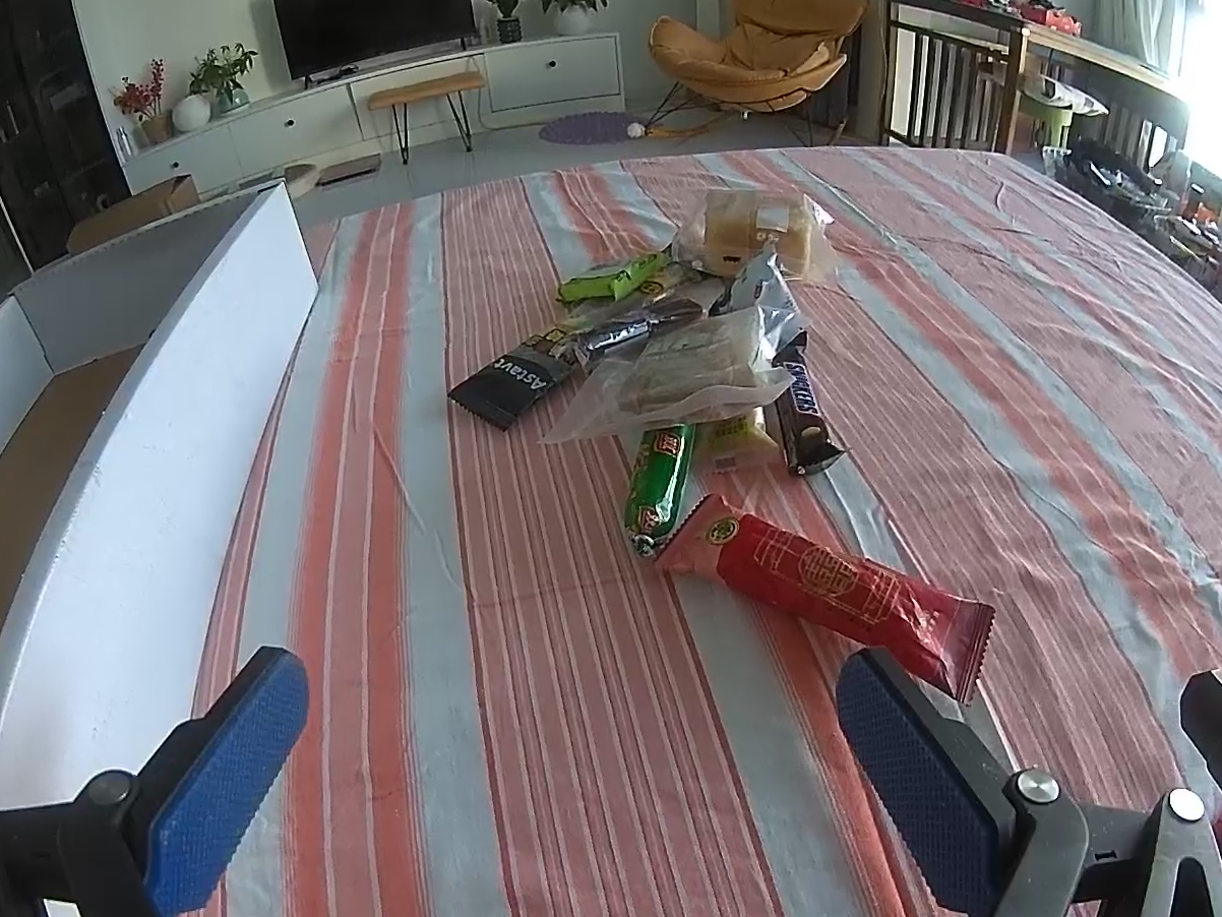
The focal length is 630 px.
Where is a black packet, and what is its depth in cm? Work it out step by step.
Position in the image: (517, 380)
Edge pixels: (473, 413), (572, 343)
Size in pixels = √((572 - 473)² + (413 - 343)²) = 121 px
Actual size ≈ 6.7 cm
Distance from the camera = focal length × actual size / size in pixels = 630 × 6.7 / 121 = 34.9 cm
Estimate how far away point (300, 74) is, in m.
2.20
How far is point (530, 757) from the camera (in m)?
0.21
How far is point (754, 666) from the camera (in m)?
0.22
